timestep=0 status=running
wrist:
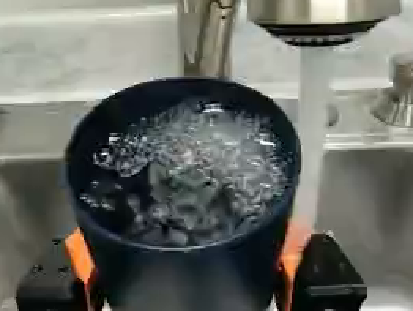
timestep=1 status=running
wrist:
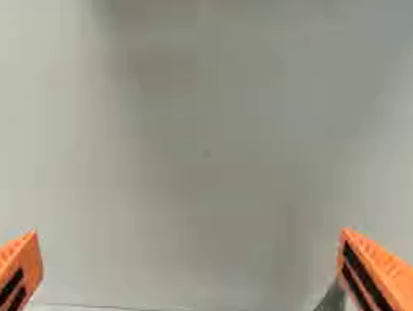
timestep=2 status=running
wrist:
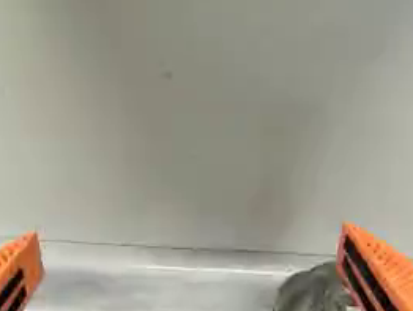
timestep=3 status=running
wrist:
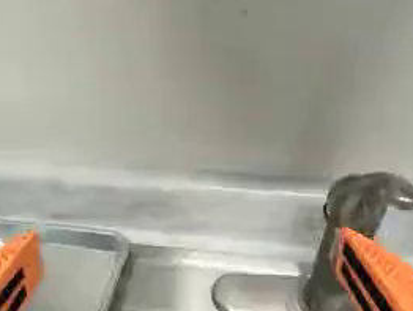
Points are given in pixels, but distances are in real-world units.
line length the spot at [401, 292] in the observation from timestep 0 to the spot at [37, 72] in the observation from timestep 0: 19 in.
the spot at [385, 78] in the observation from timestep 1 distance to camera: 13 in.
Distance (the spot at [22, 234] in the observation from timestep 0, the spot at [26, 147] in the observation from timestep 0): 4 in.
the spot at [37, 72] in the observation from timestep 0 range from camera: 17 in.
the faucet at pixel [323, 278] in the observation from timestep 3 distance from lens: 15 in.
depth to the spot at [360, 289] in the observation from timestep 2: 6 in.
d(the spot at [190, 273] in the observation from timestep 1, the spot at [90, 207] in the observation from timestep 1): 5 in.
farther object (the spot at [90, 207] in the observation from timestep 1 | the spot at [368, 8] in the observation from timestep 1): The spot at [90, 207] in the observation from timestep 1.
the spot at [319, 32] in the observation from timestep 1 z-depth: 12 in.
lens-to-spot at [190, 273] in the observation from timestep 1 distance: 17 in.
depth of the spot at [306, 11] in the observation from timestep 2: 9 in.
